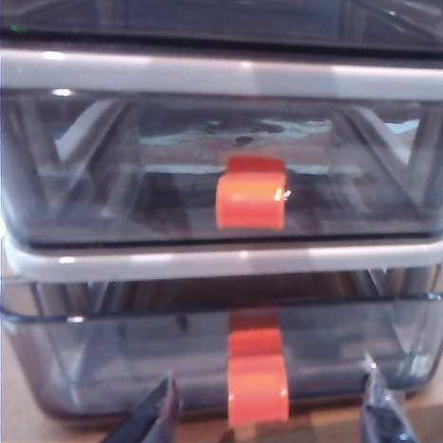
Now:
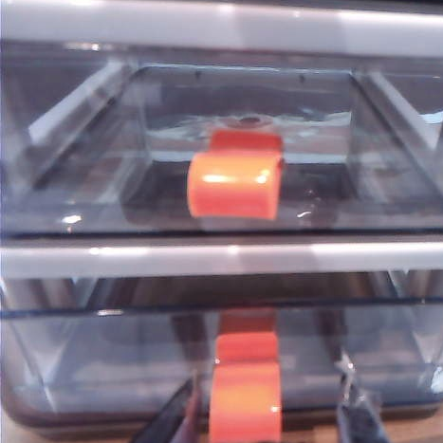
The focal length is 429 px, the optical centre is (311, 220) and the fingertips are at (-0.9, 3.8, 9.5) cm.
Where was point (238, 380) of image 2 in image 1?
[250, 371]
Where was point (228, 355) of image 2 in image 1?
[240, 349]
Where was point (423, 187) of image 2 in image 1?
[397, 196]
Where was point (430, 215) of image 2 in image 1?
[404, 222]
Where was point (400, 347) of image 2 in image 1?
[382, 339]
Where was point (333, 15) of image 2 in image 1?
[328, 69]
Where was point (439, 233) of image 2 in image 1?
[412, 237]
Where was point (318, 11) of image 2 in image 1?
[316, 66]
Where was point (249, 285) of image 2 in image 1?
[242, 285]
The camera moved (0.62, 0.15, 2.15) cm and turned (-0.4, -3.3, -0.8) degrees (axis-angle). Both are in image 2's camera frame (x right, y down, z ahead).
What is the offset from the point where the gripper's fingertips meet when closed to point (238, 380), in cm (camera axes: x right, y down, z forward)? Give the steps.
In image 1: (250, 371)
Lens distortion: small
Corrected for the turn = (250, 371) rotated by (0.4, 3.3, 0.8) degrees = (273, 366)
Disparity in x = 273 - 238 = 35 px
Pixels from centre = 273 - 311 = -38 px
Depth = (focal length * move right - pixels from centre * move ahead) / disparity = (429 * 0.62 - (-38) * 2.15) / 35 = (265.98 - (-81.7)) / 35 = 347.68 / 35 = 9.9 cm
Right of the camera = (x - centre x) * depth / focal length = (238 - 311) * 9.9 / 429 = -1.7 cm
Down from the camera = (y - centre y) * depth / focal length = (380 - 220) * 9.9 / 429 = 3.7 cm
From the fingertips = (right, down, depth) - fingertips = (-1.7, 3.7, 9.9) - (-0.9, 3.8, 9.5) = (-0.8, -0.1, 0.4) cm
Is that point where the fingertips would close? yes
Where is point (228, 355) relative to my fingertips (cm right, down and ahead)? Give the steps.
In image 1: (240, 349)
Lens distortion: small
Corrected for the turn = (240, 349) rotated by (0.4, 3.3, 0.8) degrees = (264, 344)
Disparity in x = 264 - 228 = 36 px
Pixels from centre = 264 - 311 = -47 px
Depth = (focal length * move right - pixels from centre * move ahead) / disparity = (429 * 0.62 - (-47) * 2.15) / 36 = (265.98 - (-101.05)) / 36 = 367.03 / 36 = 10.2 cm
Right of the camera = (x - centre x) * depth / focal length = (228 - 311) * 10.2 / 429 = -2.0 cm
Down from the camera = (y - centre y) * depth / focal length = (355 - 220) * 10.2 / 429 = 3.2 cm
From the fingertips = (right, down, depth) - fingertips = (-2.0, 3.2, 10.2) - (-0.9, 3.8, 9.5) = (-1.1, -0.6, 0.7) cm
Is that point where the fingertips would close? maybe
